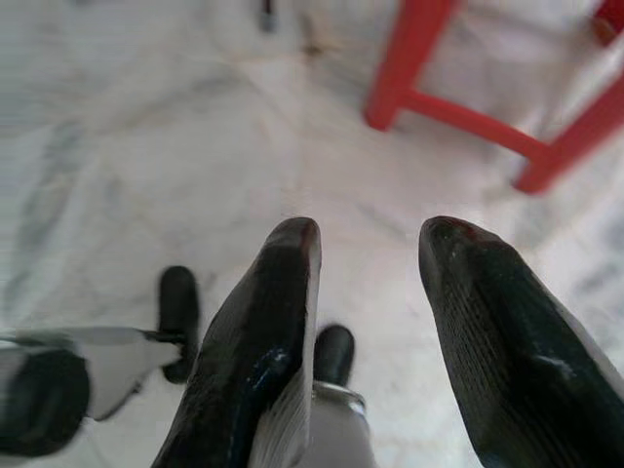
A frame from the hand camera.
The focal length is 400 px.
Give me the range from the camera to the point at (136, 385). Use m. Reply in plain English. The image puts the point at (136, 385) at a depth of 0.430 meters.
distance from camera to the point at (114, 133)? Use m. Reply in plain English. Seen from the camera, the point at (114, 133) lies at a depth of 0.782 meters.
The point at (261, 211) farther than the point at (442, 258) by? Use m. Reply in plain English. The range offset of the point at (261, 211) beyond the point at (442, 258) is 0.613 meters.
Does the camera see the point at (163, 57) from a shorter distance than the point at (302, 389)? No.
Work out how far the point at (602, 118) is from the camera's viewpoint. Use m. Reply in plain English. The point at (602, 118) has a depth from the camera of 0.450 meters.
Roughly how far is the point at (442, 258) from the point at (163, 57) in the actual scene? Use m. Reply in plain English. In the real scene, the point at (442, 258) and the point at (163, 57) are separated by 0.858 meters, point to point.
